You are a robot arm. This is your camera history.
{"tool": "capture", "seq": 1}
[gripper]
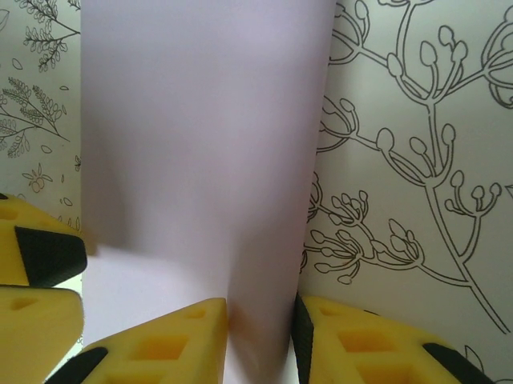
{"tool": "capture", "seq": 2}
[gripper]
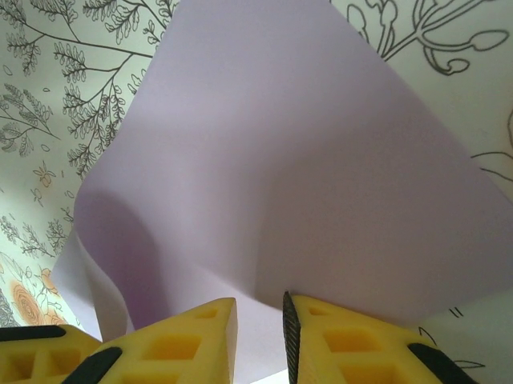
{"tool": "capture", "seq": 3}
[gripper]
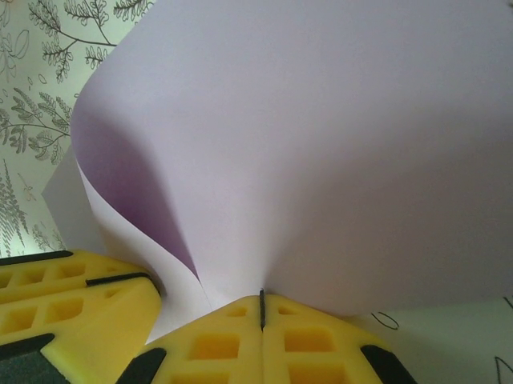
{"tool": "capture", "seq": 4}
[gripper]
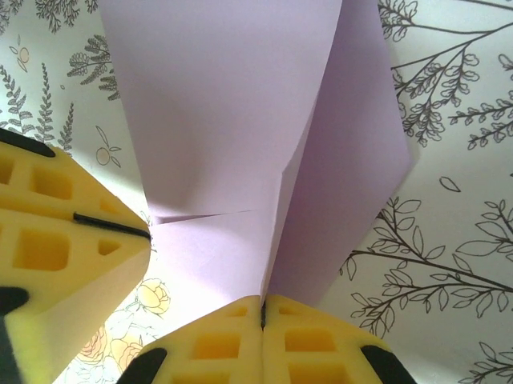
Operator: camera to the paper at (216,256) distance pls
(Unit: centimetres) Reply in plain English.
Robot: It's roughly 11.6 cm from the lens.
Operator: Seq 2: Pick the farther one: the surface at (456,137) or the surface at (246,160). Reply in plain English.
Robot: The surface at (246,160), I'd say.
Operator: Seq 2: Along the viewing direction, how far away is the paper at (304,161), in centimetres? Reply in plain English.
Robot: 7.8 cm, roughly.
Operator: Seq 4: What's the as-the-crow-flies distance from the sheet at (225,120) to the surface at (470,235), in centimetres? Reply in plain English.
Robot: 8.1 cm
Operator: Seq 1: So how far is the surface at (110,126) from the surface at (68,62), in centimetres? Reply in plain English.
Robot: They're about 3.1 cm apart.
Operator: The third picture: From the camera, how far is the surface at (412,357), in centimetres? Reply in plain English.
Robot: The surface at (412,357) sits about 7.2 cm away.
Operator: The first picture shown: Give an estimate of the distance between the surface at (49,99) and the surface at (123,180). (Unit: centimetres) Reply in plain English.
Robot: It's about 4.8 cm.
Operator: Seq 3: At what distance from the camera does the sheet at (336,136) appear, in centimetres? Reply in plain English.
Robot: That's 6.9 cm.
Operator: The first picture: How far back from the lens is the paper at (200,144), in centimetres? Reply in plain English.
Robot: The depth is 9.8 cm.
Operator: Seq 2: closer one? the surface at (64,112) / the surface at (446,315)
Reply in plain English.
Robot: It looks like the surface at (446,315) is nearer.
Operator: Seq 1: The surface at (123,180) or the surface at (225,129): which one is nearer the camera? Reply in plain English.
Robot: The nearer one is the surface at (225,129).
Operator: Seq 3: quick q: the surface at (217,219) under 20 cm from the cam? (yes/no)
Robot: yes
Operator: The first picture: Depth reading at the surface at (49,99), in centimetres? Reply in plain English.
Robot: Looks like 12.3 cm.
